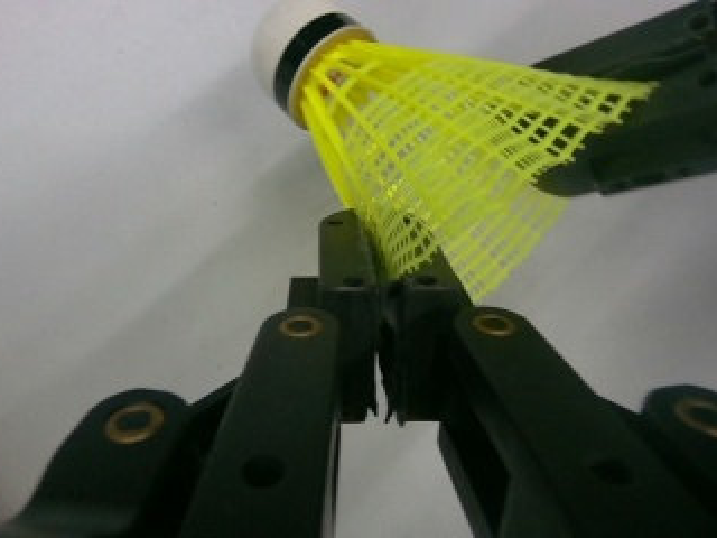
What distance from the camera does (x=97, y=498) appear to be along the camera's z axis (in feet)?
0.161

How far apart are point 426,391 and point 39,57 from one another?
0.518 feet

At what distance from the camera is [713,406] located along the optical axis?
6.4 centimetres

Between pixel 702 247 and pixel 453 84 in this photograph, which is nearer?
pixel 453 84

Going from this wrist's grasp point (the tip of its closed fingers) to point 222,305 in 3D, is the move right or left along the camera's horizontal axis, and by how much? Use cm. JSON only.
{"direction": "left", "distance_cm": 4.1}

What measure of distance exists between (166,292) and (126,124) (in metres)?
0.056

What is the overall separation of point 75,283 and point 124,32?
0.084 m

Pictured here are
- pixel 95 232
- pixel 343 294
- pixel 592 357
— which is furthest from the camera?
pixel 592 357

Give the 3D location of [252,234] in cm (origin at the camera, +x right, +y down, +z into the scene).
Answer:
(-3.4, -1.1, 15.2)

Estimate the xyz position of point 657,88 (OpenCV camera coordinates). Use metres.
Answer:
(0.055, -0.033, 0.092)

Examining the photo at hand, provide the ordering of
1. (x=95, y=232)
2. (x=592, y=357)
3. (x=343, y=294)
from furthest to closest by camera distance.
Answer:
1. (x=592, y=357)
2. (x=95, y=232)
3. (x=343, y=294)

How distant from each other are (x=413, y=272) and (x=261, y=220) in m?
0.075

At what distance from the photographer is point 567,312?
16.6 cm

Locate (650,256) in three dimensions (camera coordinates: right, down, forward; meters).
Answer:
(0.102, -0.004, 0.175)

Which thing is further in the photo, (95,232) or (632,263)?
(632,263)

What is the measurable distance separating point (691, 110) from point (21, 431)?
176 mm

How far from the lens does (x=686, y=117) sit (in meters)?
0.087

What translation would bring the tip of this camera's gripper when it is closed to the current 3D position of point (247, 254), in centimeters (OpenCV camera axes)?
(-3.4, 0.0, 4.3)

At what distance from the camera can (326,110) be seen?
0.314 ft

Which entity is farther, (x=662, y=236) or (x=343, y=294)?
(x=662, y=236)

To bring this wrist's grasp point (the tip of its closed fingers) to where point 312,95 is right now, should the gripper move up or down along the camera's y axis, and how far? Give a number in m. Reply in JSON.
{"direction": "up", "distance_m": 0.030}

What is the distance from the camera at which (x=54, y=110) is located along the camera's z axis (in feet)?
0.484

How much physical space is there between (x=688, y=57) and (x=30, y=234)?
6.67 inches

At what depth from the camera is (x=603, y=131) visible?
93mm

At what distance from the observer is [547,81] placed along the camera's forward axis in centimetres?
8.7

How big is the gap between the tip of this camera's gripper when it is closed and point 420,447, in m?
0.076

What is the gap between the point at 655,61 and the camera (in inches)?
3.70
